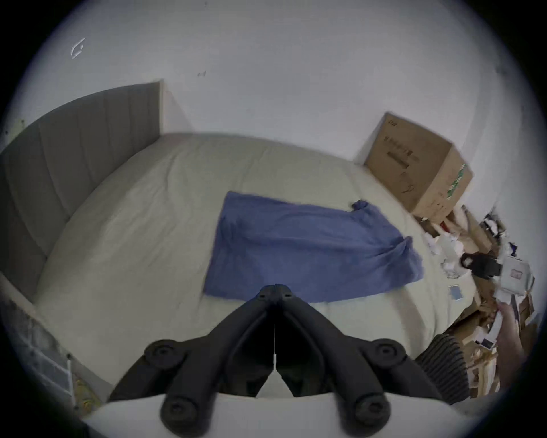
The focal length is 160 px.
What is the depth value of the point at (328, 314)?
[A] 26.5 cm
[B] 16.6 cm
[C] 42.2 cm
A

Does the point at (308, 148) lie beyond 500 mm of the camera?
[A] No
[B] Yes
B

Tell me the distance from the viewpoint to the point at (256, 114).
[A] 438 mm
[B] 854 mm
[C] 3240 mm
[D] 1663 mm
B

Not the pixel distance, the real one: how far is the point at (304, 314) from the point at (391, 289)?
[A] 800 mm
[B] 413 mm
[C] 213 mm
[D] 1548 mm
B

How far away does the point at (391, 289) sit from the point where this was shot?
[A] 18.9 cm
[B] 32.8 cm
B

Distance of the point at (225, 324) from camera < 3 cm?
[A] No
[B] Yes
A

